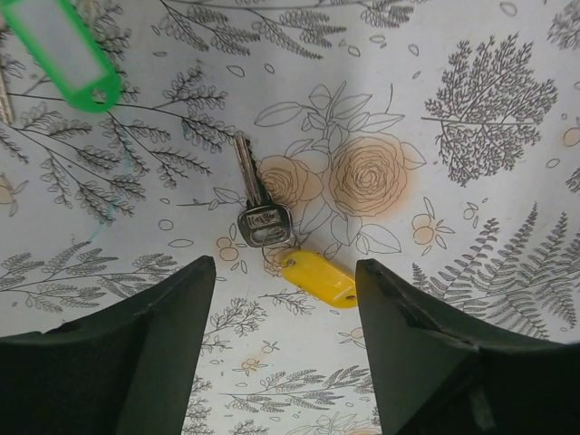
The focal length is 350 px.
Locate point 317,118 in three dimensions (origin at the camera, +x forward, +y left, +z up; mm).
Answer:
(150, -11, 44)

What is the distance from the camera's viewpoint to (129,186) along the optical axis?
6.05 inches

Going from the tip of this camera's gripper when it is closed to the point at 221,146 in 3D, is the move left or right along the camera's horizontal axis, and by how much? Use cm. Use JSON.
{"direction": "left", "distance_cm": 2.6}

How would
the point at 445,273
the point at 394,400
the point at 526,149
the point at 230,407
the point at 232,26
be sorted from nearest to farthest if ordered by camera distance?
1. the point at 394,400
2. the point at 232,26
3. the point at 526,149
4. the point at 445,273
5. the point at 230,407

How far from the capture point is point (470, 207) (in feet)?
0.570

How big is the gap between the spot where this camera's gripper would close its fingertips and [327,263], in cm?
3.2

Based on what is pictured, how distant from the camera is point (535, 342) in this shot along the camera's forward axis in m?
0.070

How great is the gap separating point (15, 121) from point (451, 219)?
0.648 feet

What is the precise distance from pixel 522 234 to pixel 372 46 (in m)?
0.125

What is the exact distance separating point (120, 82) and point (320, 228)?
4.14 inches

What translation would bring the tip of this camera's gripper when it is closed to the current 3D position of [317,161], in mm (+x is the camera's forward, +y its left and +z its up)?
(8, -15, 45)

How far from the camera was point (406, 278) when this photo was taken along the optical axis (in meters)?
0.187

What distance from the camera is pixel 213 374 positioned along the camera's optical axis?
20.2 cm

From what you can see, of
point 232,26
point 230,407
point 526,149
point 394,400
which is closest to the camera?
point 394,400

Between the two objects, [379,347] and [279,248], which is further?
[279,248]

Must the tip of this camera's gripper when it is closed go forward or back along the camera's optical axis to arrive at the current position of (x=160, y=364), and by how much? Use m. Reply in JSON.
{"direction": "back", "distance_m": 0.060}

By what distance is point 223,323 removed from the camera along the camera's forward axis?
18.8 cm

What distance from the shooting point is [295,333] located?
7.69 inches

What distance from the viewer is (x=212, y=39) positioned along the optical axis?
5.27 inches

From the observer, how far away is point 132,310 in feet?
0.286

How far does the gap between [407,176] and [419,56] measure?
51 mm

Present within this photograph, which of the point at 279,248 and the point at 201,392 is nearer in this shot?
the point at 279,248

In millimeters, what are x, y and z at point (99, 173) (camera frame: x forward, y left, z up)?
(150, 83, 21)

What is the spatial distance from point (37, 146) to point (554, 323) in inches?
11.35

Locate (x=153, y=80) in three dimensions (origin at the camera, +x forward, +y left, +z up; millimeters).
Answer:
(138, 55, 56)

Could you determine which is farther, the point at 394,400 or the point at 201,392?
the point at 201,392

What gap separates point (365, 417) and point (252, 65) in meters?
0.220
